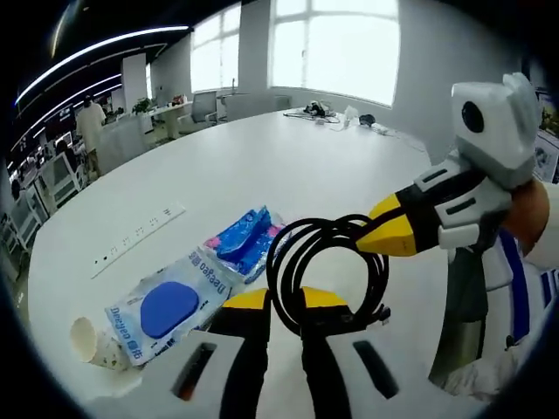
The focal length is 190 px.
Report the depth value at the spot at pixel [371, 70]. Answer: Estimated at 1448 millimeters.
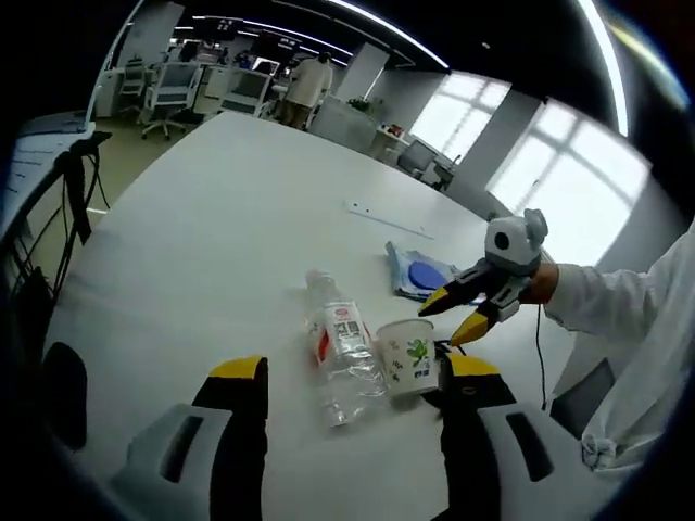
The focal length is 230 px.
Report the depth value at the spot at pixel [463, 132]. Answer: Estimated at 3029 millimeters.
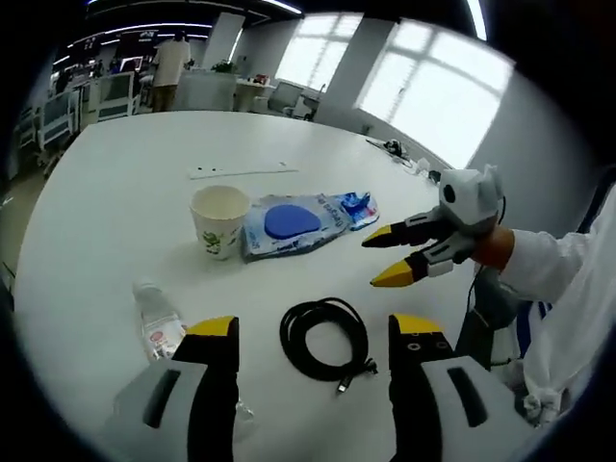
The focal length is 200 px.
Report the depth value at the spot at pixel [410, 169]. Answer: Estimated at 1260 millimeters.
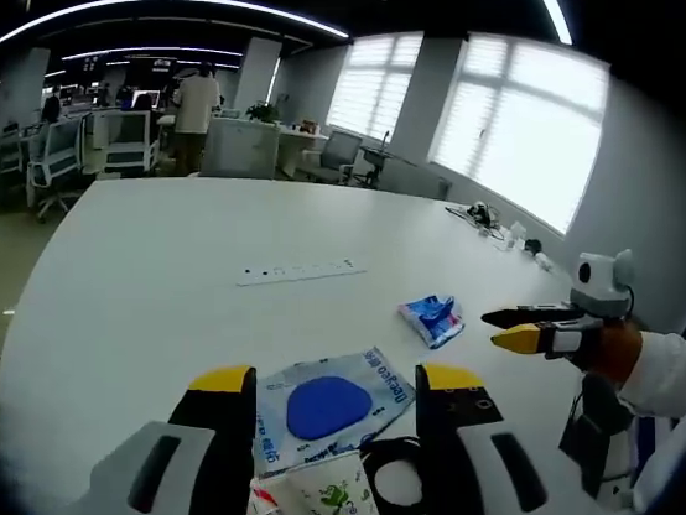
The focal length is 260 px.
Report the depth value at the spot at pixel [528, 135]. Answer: Estimated at 1790 millimeters.
